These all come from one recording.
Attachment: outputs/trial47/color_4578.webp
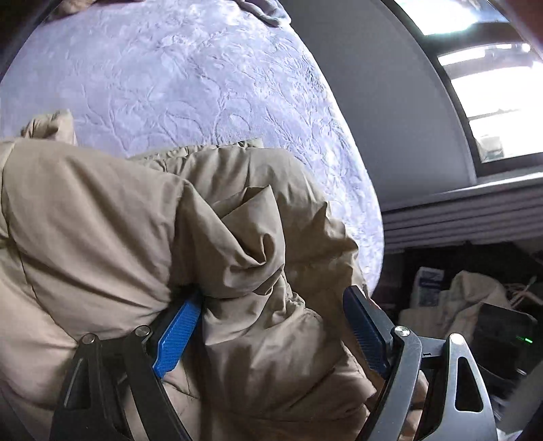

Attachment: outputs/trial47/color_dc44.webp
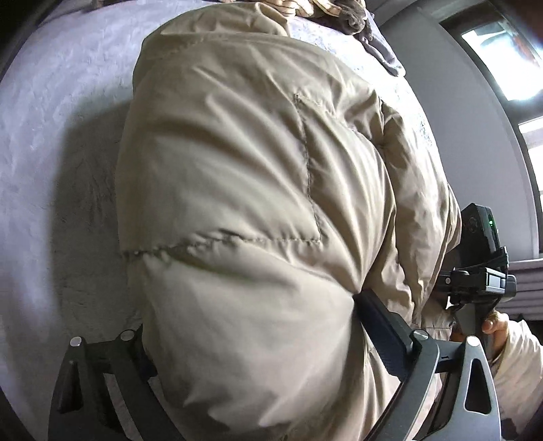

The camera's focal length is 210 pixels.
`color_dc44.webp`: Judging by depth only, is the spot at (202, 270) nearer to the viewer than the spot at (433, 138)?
yes
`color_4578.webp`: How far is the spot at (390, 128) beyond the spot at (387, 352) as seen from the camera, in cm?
70.3 cm
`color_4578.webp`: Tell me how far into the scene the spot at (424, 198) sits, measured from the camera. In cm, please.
89.8 cm
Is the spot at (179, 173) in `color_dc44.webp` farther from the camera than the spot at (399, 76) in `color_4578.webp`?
no
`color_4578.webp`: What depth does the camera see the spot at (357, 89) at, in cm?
70.7 cm
